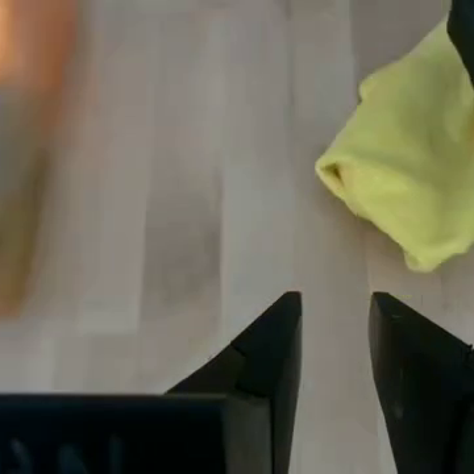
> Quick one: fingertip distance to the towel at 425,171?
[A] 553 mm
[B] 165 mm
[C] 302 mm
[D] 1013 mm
B
